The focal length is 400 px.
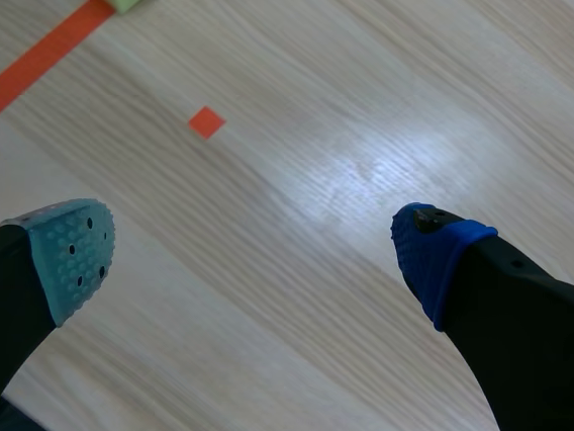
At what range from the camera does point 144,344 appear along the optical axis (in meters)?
0.25

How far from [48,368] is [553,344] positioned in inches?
10.48

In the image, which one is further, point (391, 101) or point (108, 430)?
point (391, 101)

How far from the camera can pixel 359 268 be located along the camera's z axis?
288 millimetres

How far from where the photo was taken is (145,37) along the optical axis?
293 millimetres

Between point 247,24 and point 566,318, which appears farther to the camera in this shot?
point 247,24

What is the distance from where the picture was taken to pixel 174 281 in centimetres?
26.3

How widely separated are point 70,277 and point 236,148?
200mm

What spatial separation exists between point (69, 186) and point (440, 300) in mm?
249

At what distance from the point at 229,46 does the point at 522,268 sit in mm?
282

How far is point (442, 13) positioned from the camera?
1.149 feet

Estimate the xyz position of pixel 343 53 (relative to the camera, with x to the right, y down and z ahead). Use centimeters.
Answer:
(4.6, -13.4, 32.2)

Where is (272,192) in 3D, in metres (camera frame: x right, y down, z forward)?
(-0.011, -0.017, 0.288)

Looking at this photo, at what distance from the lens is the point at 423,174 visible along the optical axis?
12.34 inches

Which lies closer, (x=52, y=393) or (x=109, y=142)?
(x=52, y=393)

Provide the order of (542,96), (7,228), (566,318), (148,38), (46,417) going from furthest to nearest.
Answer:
1. (542,96)
2. (148,38)
3. (46,417)
4. (7,228)
5. (566,318)

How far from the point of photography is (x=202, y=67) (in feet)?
0.97

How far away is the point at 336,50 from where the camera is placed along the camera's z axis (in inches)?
12.67

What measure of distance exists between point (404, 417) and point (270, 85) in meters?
0.26

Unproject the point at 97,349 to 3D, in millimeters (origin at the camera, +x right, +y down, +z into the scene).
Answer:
(-118, 83, 247)

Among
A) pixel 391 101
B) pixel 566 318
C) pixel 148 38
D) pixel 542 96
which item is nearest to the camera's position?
pixel 566 318

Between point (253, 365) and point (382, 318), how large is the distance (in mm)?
97

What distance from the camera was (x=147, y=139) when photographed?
278 mm
